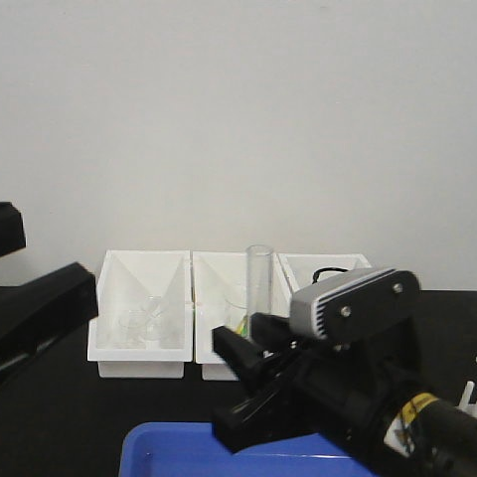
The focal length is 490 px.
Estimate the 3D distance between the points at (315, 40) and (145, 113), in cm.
30.8
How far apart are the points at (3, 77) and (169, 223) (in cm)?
39.1
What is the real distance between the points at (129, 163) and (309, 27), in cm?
38.1
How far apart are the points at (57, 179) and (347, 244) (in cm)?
57.3
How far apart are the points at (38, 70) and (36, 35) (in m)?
0.055
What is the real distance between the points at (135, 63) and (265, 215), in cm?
36.2
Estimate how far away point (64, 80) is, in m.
0.839
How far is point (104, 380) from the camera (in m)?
0.758
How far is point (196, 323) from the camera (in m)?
0.730
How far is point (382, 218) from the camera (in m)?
0.942
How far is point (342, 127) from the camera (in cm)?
87.1
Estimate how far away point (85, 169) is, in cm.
89.9
